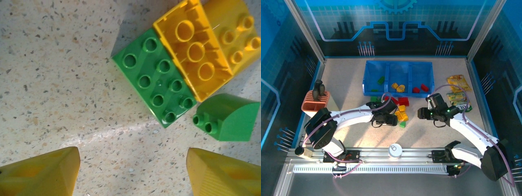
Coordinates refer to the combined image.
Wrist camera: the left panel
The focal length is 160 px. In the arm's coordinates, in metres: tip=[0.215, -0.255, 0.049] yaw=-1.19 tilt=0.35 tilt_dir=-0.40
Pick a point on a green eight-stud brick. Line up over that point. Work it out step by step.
Green eight-stud brick: at (156, 93)
Spot straight below the gripper: (121, 129)
Gap right in the picture ≈ 0.021 m
Gap up in the picture ≈ 0.034 m
Picture right, in the arm's axes = (cos(yaw), sin(yaw)) = (cos(-1.19), sin(-1.19)) = (0.372, -0.928)
Picture up, in the arm's axes = (-sin(yaw), cos(yaw)) = (0.928, 0.372)
Move = gap right * picture right + gap up * picture up = 0.021 * (0.372, -0.928) + 0.034 * (0.928, 0.372) = (0.039, -0.007) m
New position = tip + move = (0.215, -0.255) + (0.039, -0.007) = (0.254, -0.262) m
Distance to move = sqrt(0.039^2 + (-0.007)^2) = 0.040 m
Already lined up (within 0.02 m)? 0.040 >= 0.02, so no
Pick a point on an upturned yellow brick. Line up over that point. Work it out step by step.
Upturned yellow brick: at (192, 53)
Spot straight below the gripper: (121, 129)
Gap right in the picture ≈ 0.047 m
Gap up in the picture ≈ 0.060 m
Picture right, in the arm's axes = (cos(yaw), sin(yaw)) = (cos(-1.19), sin(-1.19)) = (0.372, -0.928)
Picture up, in the arm's axes = (-sin(yaw), cos(yaw)) = (0.928, 0.372)
Move = gap right * picture right + gap up * picture up = 0.047 * (0.372, -0.928) + 0.060 * (0.928, 0.372) = (0.073, -0.021) m
New position = tip + move = (0.215, -0.255) + (0.073, -0.021) = (0.288, -0.276) m
Distance to move = sqrt(0.073^2 + (-0.021)^2) = 0.076 m
Already lined up (within 0.02 m)? 0.076 >= 0.02, so no
